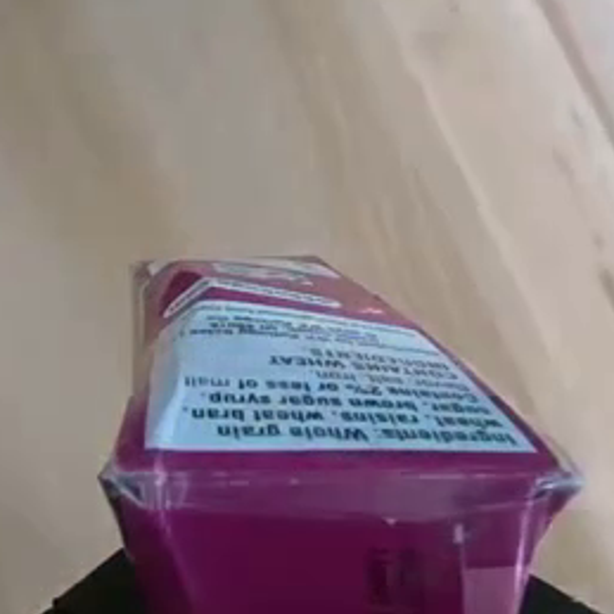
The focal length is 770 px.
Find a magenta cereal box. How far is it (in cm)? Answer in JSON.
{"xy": [330, 501], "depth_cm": 6.6}
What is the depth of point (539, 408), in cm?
40.7
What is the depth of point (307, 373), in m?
0.081
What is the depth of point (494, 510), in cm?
6.6
